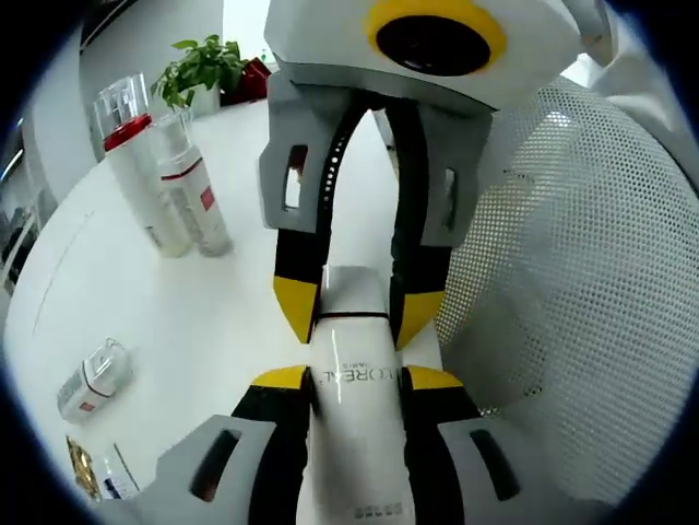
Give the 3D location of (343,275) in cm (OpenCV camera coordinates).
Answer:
(-0.6, 0.7, 13.6)

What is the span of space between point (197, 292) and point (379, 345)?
14.4cm

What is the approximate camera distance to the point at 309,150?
7.7 cm

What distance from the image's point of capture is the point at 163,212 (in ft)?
0.45

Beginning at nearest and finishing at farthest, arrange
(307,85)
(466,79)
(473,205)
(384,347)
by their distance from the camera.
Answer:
(466,79) < (307,85) < (473,205) < (384,347)

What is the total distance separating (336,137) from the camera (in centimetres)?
7.7

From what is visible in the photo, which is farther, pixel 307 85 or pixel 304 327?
pixel 304 327

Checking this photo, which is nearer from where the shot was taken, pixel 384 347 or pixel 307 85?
pixel 307 85

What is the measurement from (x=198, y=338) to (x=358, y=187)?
218mm

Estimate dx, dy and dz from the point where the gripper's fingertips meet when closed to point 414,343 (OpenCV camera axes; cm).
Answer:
(4.2, 0.2, 1.7)

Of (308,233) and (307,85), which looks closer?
(307,85)

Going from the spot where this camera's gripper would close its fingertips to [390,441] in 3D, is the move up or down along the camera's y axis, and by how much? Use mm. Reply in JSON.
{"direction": "down", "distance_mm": 30}

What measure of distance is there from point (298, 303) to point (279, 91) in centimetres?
9.0

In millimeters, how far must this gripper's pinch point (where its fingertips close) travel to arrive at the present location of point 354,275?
45

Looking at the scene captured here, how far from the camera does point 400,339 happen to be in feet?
0.39

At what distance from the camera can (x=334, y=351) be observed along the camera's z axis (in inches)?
4.13

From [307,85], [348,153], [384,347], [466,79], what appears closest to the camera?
[466,79]

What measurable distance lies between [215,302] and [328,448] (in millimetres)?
126

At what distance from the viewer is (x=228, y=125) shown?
0.45 m

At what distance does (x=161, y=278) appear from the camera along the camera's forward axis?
155 millimetres

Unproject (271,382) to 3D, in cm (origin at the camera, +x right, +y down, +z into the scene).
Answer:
(-3.4, 4.9, 8.3)

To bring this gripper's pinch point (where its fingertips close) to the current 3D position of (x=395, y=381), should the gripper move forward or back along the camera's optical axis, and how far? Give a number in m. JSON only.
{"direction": "back", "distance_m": 0.022}

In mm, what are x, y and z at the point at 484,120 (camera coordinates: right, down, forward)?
(52, -56, 69)

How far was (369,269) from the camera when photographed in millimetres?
143

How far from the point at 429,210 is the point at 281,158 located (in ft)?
0.20

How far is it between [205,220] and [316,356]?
0.13m

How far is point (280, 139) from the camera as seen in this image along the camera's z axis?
0.243ft
